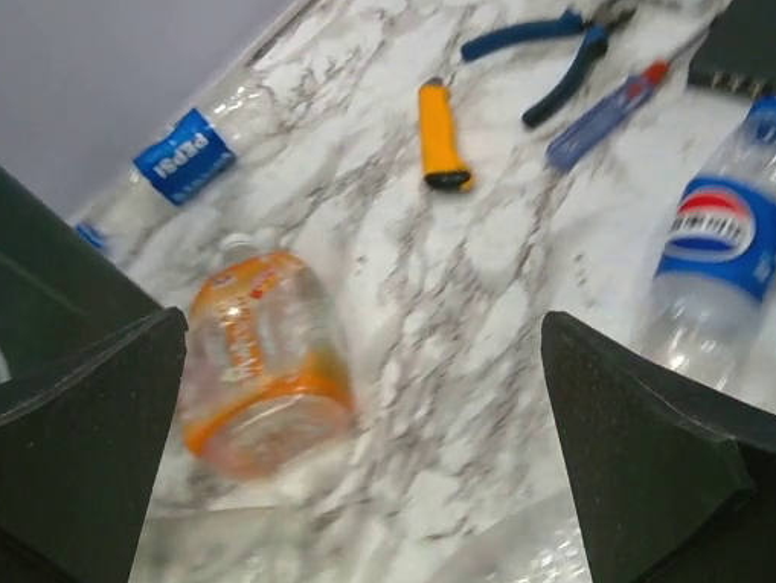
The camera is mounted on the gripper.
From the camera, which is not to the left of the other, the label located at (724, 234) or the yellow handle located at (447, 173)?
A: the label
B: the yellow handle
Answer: A
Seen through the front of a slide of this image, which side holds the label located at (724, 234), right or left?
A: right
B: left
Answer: A
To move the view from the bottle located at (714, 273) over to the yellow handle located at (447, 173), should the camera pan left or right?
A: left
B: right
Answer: A
